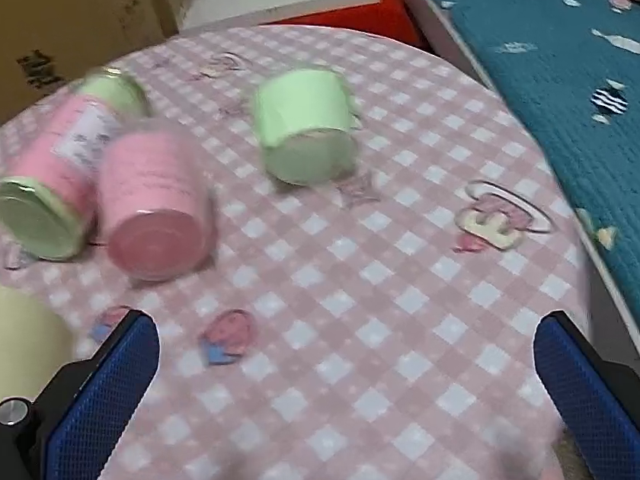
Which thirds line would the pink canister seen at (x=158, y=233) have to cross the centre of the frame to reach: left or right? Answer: right
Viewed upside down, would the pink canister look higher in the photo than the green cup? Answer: yes
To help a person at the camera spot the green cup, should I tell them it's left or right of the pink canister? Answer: right
